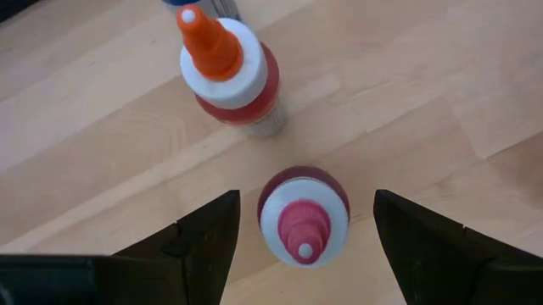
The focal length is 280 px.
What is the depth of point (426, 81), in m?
0.179
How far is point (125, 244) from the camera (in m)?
0.192
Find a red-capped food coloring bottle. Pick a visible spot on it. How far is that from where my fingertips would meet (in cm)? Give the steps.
Where the fingertips would meet: pixel (299, 203), depth ≈ 11.0 cm
Red-capped food coloring bottle: pixel (302, 212), depth ≈ 8.0 cm
Forward = object depth - fingertip depth = 8.0 - 11.0 = -3.0 cm
Right of the fingertips ≈ -0.2 cm
Down from the fingertips ≈ -0.3 cm
Straight-line distance = √(forward² + right² + down²) = √((-3.0)² + (-0.2)² + (-0.3)²) = 3.0 cm
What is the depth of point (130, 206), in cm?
19.2
